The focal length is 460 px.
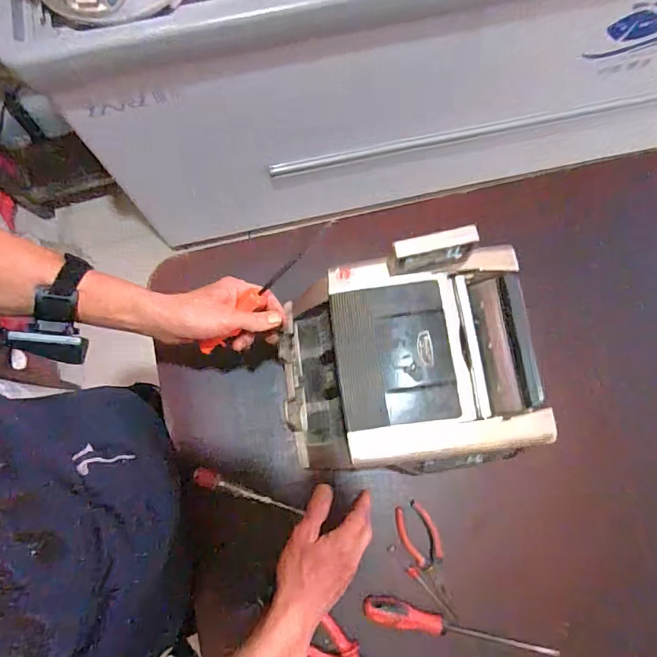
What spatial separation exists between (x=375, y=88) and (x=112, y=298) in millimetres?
817

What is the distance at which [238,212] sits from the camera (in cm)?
126.5

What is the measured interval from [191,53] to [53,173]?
0.798 m

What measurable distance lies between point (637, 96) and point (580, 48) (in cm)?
32.6

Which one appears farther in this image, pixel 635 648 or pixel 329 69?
pixel 329 69

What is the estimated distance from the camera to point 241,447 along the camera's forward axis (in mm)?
658

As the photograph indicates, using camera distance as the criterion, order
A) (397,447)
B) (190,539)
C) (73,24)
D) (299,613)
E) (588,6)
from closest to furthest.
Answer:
(299,613)
(397,447)
(190,539)
(73,24)
(588,6)

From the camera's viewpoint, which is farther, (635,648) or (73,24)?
(73,24)

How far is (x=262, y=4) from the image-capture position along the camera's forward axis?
778 mm

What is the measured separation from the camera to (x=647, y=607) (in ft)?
2.295

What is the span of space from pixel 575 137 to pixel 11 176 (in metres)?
1.629

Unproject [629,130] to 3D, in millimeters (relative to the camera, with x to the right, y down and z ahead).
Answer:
(857, -563, 1319)

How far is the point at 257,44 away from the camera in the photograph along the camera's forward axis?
2.646ft

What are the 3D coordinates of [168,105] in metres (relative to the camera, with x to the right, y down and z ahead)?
(-0.317, -0.440, 0.915)

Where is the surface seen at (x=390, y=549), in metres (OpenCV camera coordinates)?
(0.083, 0.295, 0.616)

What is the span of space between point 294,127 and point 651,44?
80.8cm

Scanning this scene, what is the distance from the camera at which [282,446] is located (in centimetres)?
65.9

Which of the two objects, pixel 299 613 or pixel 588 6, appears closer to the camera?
pixel 299 613

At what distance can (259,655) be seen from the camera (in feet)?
1.346

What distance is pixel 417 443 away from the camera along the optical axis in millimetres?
514

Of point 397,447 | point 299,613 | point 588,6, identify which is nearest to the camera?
point 299,613

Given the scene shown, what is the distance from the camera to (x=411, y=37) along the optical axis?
90.7 centimetres

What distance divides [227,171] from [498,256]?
77.1cm
